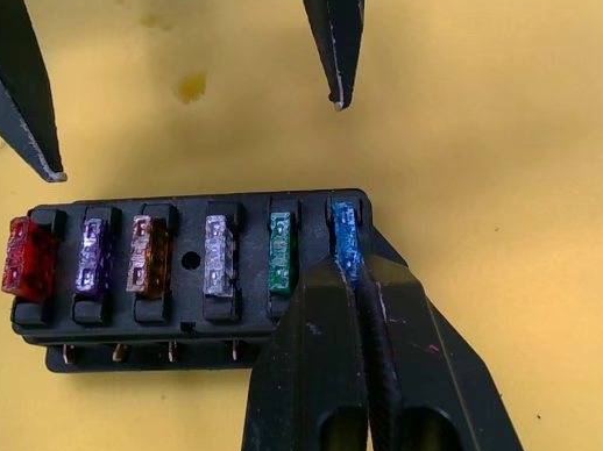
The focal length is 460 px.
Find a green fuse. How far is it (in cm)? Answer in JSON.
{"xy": [281, 221], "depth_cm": 11.1}
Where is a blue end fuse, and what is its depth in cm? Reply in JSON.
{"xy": [348, 256], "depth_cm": 10.1}
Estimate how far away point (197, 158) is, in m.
0.15
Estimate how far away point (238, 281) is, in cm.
11.1
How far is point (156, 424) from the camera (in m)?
0.13
